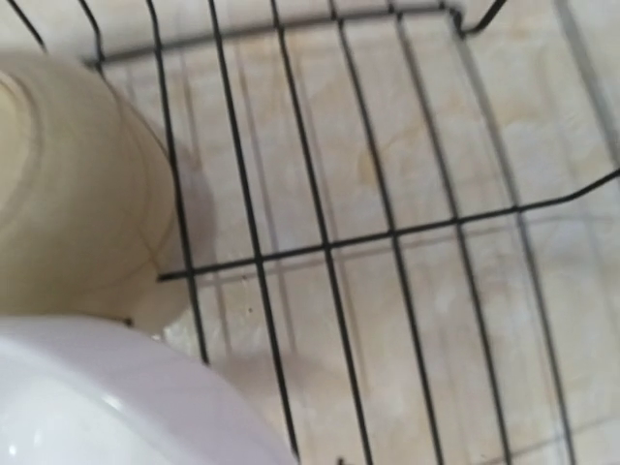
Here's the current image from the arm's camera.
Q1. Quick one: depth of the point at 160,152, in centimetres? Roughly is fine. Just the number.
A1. 20

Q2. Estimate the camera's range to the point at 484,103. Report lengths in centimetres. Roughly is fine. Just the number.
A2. 22

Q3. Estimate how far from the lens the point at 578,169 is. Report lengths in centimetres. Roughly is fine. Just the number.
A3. 22

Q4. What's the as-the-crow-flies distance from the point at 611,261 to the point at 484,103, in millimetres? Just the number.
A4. 97

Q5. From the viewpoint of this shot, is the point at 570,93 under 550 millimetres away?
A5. Yes

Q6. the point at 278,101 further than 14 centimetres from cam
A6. Yes

